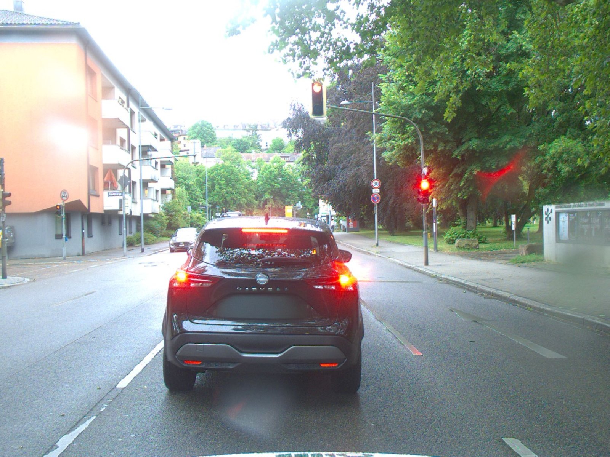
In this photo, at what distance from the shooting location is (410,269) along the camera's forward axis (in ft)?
72.1

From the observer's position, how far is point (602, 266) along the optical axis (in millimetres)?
17338

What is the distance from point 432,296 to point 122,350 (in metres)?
8.17

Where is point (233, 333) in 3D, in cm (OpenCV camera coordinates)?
(-59, 82, 503)

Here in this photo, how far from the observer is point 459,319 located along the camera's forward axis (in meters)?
10.5

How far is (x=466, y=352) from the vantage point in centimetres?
783

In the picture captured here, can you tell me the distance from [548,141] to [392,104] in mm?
8068

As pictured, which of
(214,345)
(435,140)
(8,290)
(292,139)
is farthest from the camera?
(292,139)

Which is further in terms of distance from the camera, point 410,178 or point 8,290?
point 410,178

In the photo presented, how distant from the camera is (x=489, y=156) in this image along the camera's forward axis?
33018 mm

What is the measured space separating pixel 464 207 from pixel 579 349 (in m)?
27.9

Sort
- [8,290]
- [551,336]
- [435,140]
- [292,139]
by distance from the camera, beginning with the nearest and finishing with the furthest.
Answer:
[551,336]
[8,290]
[435,140]
[292,139]

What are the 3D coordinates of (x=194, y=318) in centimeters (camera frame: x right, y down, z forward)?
(-93, 72, 514)

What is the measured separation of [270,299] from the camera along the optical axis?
16.9 ft

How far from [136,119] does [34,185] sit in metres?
19.2

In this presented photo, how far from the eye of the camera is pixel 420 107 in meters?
32.2

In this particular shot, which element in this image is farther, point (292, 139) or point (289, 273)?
point (292, 139)

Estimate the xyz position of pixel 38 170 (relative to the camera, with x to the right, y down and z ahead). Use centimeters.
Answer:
(-1436, -299, 3291)

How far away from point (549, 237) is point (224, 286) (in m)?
18.1

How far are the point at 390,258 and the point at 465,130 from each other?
994cm

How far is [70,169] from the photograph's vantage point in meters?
33.1

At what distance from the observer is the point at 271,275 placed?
513 centimetres

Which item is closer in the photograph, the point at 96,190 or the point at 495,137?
the point at 495,137
